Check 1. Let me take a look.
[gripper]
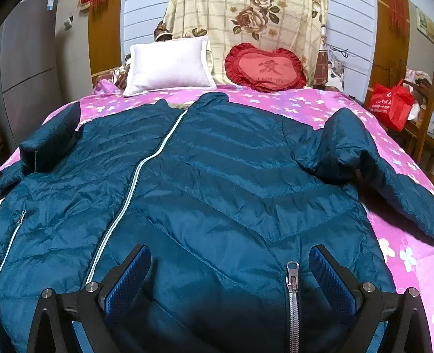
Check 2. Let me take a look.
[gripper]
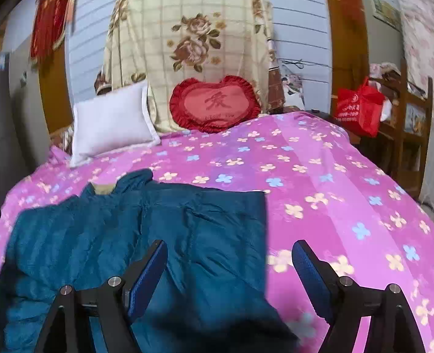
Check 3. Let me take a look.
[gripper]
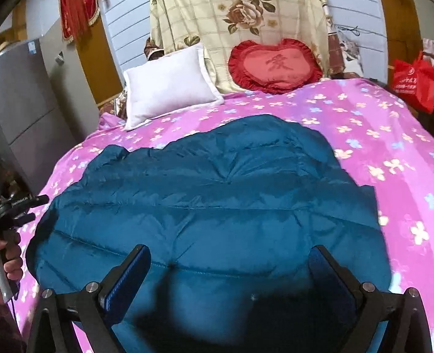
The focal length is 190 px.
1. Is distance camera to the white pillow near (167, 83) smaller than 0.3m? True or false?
False
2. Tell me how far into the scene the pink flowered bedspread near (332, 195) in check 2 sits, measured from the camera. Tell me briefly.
The camera is 0.326m from the pink flowered bedspread near (332, 195) in check 2.
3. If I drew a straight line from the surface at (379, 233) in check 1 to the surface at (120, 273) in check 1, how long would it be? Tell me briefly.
Close to 0.280m.
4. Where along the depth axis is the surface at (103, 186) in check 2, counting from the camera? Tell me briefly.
Close to 0.400m.
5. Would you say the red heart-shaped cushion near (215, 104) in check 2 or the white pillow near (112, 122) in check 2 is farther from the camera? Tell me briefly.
That's the red heart-shaped cushion.
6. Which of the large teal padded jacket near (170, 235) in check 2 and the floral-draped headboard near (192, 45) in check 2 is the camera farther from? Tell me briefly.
The floral-draped headboard is the farther one.
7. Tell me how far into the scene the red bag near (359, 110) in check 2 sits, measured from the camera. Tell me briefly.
That's 0.744m.
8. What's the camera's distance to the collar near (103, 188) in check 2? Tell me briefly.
Somewhere near 0.389m.
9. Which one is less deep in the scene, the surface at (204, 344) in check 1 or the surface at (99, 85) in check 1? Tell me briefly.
the surface at (204, 344) in check 1
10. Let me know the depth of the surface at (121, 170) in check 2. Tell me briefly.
0.519m, roughly.
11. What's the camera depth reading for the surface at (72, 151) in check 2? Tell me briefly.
Maybe 0.651m.
